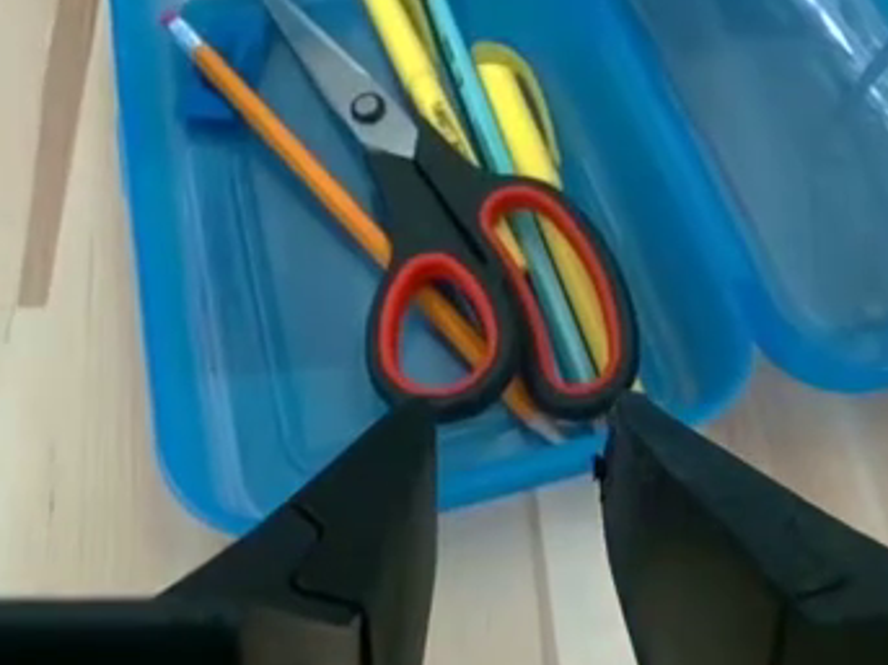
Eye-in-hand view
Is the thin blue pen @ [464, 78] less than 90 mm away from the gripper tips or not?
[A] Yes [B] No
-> [B] No
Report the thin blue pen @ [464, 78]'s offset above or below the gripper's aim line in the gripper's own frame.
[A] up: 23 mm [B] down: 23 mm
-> [A] up: 23 mm
